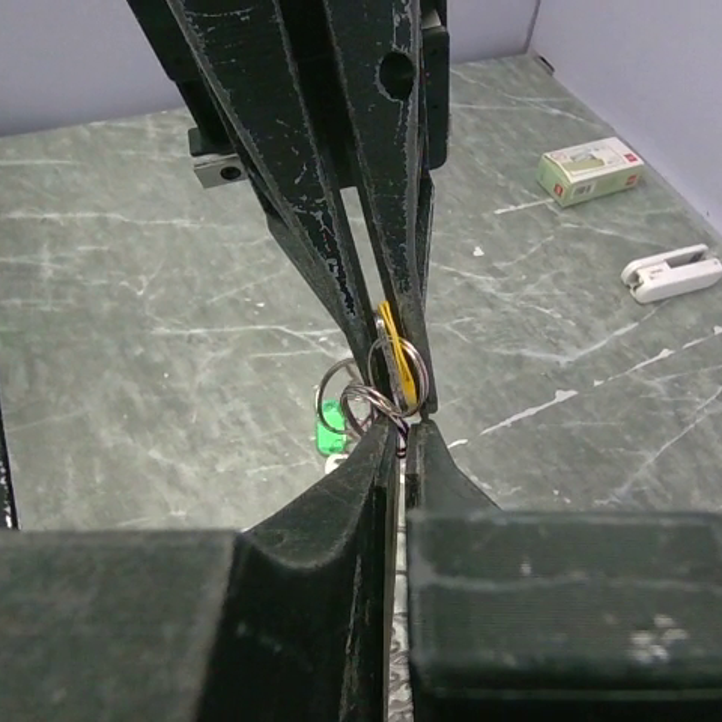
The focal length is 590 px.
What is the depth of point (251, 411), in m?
0.469
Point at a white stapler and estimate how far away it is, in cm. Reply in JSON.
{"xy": [658, 277], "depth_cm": 57.7}
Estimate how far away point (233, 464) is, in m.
0.442
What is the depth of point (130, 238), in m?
0.556
